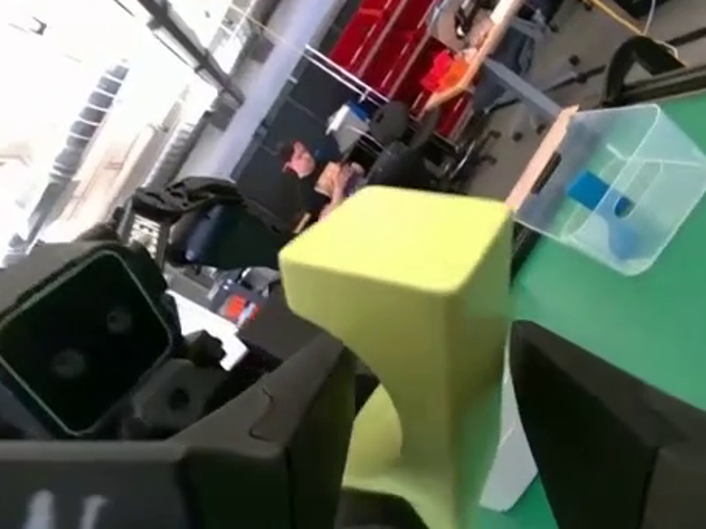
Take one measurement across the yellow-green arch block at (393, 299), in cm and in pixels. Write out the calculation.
Physical size ≈ 5.7 cm
Opposite edges: (387, 492), (398, 190)
Size in the image = √((398 − 387)² + (492 − 190)²) = 302 px
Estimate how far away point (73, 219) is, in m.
3.790
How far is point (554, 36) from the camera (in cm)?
373.5
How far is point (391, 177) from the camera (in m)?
3.348
